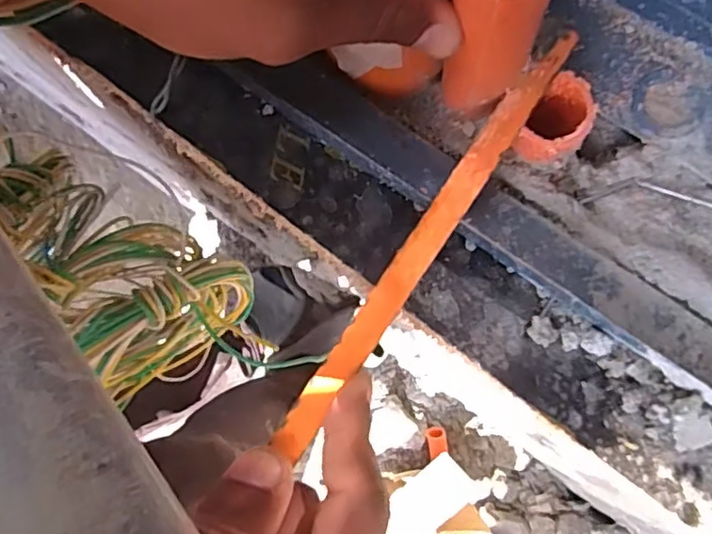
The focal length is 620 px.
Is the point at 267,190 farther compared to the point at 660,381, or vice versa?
the point at 267,190

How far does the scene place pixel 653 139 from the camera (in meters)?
0.248

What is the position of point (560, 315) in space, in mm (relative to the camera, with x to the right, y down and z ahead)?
(79, 19, 237)

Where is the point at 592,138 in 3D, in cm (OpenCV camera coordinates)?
(10.4, -5.6, 26.7)

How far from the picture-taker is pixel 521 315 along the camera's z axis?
24.0 centimetres

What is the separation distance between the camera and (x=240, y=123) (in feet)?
0.874

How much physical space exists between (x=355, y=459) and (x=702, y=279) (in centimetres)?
14.7

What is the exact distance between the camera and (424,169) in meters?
0.253

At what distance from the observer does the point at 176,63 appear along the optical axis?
25.2 cm

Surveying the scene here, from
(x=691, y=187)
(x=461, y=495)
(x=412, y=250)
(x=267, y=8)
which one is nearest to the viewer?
(x=267, y=8)

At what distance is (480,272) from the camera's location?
0.803 ft

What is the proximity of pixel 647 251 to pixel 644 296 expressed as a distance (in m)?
0.017

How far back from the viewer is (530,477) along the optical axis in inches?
45.09

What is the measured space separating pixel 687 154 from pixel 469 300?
109mm

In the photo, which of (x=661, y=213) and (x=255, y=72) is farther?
(x=255, y=72)

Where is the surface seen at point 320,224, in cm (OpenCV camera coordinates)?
(-1.4, -1.7, 25.1)

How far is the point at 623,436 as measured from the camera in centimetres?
22.3

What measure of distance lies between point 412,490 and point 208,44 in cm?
86.8

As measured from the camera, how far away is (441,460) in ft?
3.131

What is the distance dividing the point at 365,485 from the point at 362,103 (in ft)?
0.503

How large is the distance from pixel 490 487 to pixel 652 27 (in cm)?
101.9

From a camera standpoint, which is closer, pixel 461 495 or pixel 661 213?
pixel 661 213

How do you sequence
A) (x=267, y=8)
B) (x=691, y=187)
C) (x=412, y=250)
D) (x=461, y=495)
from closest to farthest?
(x=267, y=8)
(x=412, y=250)
(x=691, y=187)
(x=461, y=495)
